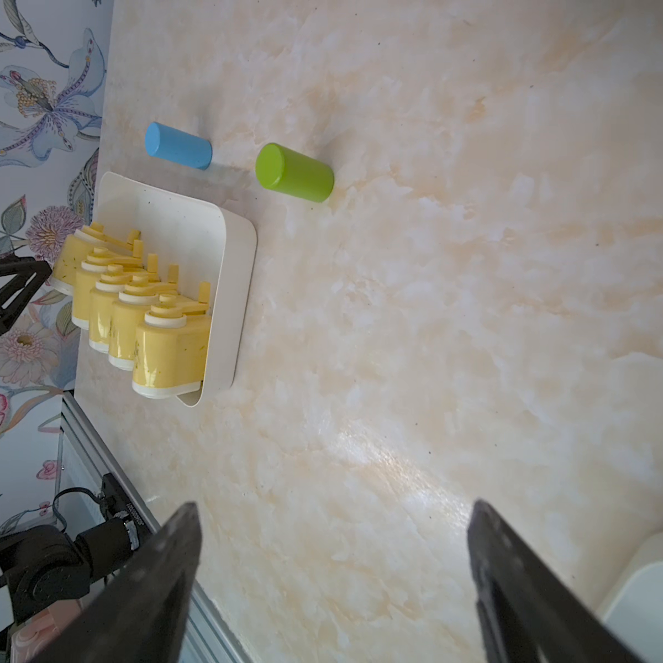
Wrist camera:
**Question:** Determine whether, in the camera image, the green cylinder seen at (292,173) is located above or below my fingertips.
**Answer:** above

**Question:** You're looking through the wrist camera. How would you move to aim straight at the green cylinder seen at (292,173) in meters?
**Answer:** left 0.031, up 0.057

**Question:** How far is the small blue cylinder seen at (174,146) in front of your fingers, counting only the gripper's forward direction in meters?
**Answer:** 0.327

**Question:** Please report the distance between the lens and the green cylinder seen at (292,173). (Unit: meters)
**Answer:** 0.260

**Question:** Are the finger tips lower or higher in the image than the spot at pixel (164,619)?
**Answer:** higher

